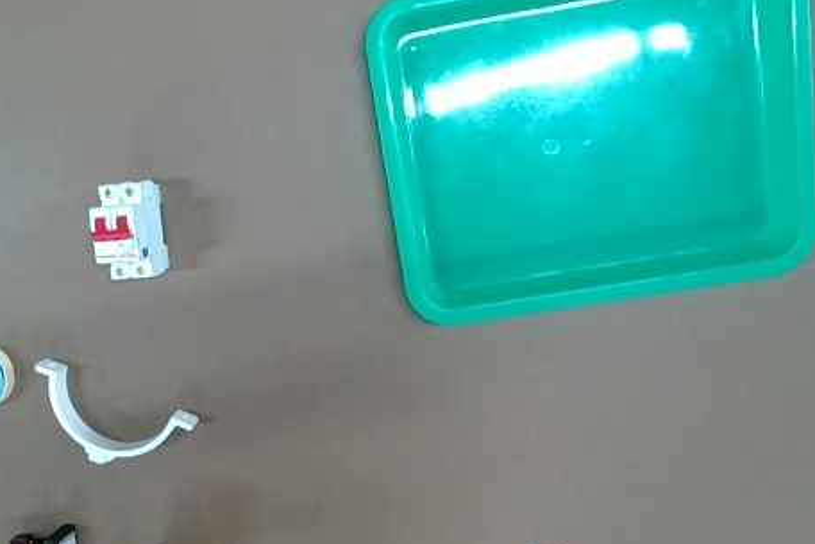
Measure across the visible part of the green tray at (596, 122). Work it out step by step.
True span ≈ 33.6 cm
Edge pixels: (384, 163), (812, 92)
Span in the image = √((812 − 384)² + (163 − 92)²) = 434 px
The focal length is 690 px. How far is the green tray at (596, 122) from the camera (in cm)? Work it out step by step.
Depth = focal length × true span / span in the image = 690 × 33.6 / 434 = 53.4 cm
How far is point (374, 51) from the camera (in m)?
0.541
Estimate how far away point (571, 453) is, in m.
0.626
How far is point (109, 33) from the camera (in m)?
0.572
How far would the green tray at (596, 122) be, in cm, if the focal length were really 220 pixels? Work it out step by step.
Depth = focal length × true span / span in the image = 220 × 33.6 / 434 = 17.0 cm
